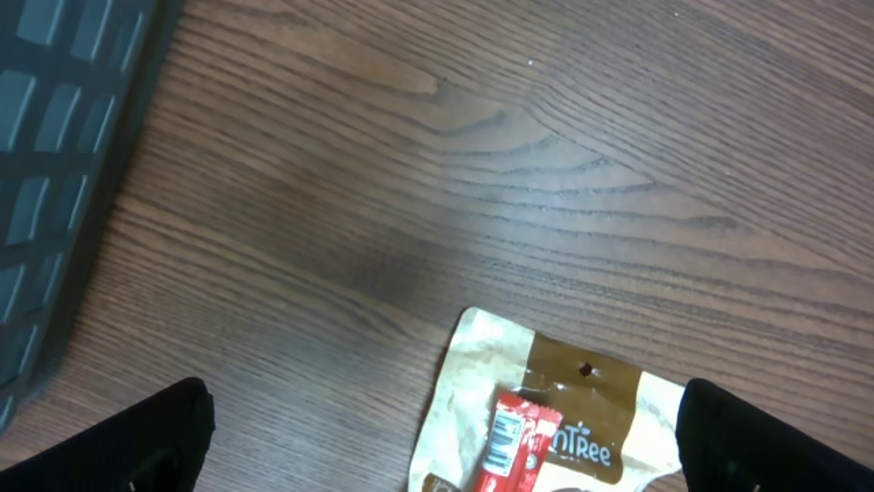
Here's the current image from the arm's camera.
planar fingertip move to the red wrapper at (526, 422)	1.8 in right; 4.3 in down
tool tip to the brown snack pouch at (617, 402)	7.6 in
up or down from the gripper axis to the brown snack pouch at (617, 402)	down
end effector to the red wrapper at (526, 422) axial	3.7 in
